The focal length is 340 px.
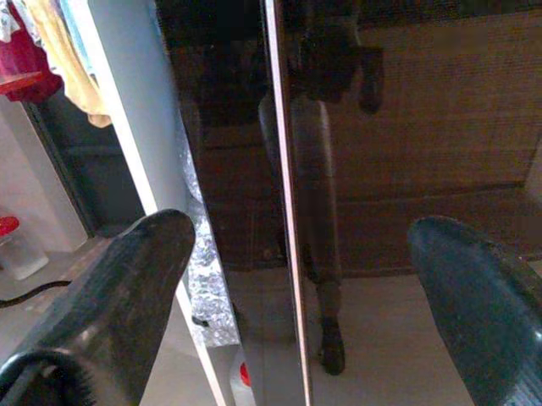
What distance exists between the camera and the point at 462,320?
0.244ft

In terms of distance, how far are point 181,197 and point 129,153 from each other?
4.10 inches

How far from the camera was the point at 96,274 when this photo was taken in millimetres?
63

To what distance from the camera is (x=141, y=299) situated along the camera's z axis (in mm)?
66

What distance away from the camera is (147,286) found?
0.069 metres

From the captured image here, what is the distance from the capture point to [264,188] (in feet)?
0.660

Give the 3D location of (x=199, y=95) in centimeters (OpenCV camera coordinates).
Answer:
(-3.5, -5.2, 17.2)

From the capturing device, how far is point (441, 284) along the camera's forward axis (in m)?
0.083

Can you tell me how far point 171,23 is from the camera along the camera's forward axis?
154 mm

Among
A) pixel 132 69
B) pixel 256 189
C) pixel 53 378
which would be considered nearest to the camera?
pixel 53 378

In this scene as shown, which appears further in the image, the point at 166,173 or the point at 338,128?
the point at 166,173

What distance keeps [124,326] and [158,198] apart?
361 mm

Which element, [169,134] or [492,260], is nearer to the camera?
[492,260]

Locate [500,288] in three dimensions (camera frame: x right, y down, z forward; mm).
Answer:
(44, 17, 65)

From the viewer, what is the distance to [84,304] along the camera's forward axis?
0.058 metres

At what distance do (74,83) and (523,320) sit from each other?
0.841 meters

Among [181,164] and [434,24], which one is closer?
[434,24]

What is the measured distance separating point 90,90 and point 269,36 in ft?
2.400

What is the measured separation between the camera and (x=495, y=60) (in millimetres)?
145

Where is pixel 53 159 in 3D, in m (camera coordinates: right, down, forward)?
(-0.741, -0.137, 1.177)

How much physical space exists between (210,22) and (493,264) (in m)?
0.143

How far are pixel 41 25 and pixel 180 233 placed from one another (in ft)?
2.600

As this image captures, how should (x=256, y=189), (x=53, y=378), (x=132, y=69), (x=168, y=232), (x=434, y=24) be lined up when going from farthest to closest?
1. (x=132, y=69)
2. (x=256, y=189)
3. (x=434, y=24)
4. (x=168, y=232)
5. (x=53, y=378)
